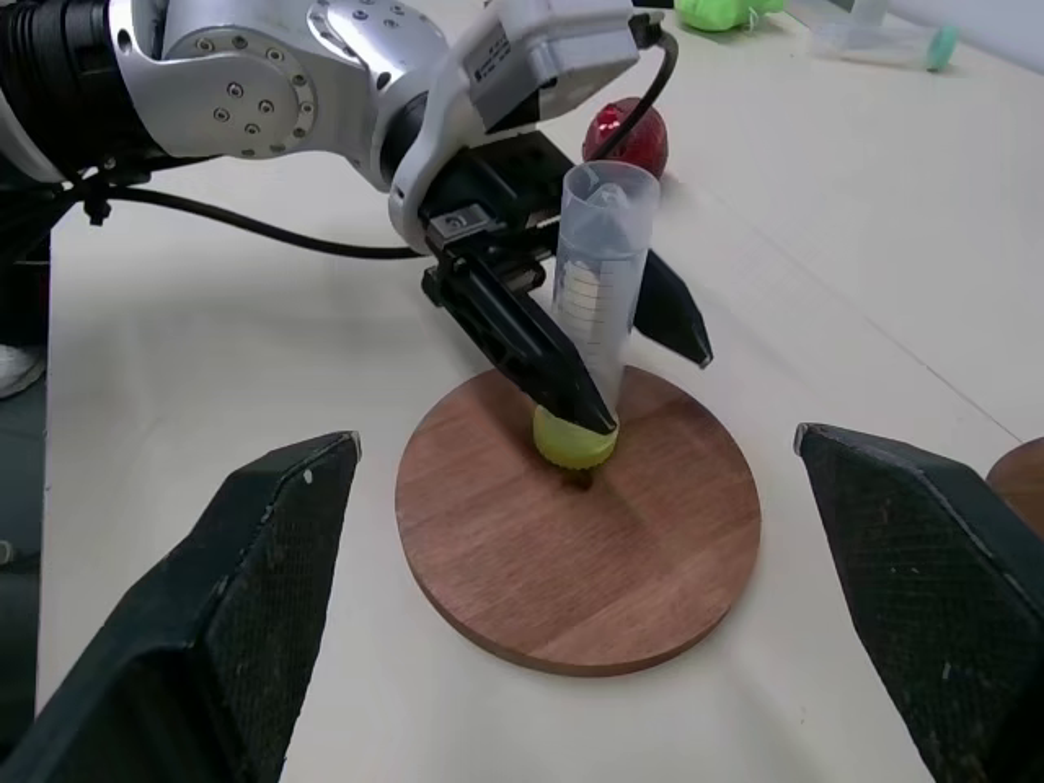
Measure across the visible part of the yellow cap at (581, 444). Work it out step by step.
Physical size ≈ 3.1 cm
Opposite edges: (533, 434), (611, 451)
Size in pixels = √((611 - 533)² + (451 - 434)²) = 80 px
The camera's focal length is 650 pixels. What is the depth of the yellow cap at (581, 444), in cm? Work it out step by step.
Depth = focal length × physical size / size in pixels = 650 × 3.1 / 80 = 25.2 cm
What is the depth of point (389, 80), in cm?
24.4
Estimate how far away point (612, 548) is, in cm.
23.7
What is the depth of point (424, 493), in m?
0.253
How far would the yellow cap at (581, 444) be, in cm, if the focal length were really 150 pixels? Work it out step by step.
Depth = focal length × physical size / size in pixels = 150 × 3.1 / 80 = 5.8 cm
